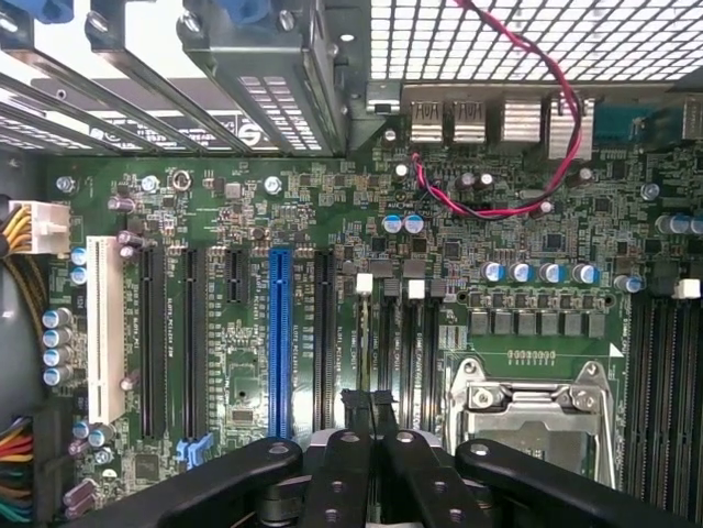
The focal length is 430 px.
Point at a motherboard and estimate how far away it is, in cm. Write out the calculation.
Position in the image: (267, 286)
Opposite edges: (74, 325), (630, 307)
Apparent size = sqrt((630 - 74)^2 + (325 - 307)^2) = 556 px
True size: about 26.3 cm
Distance = focal length * true size / apparent size = 430 * 26.3 / 556 = 20.3 cm
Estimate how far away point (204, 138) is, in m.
0.172
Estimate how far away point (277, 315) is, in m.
0.197
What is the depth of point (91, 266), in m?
0.193
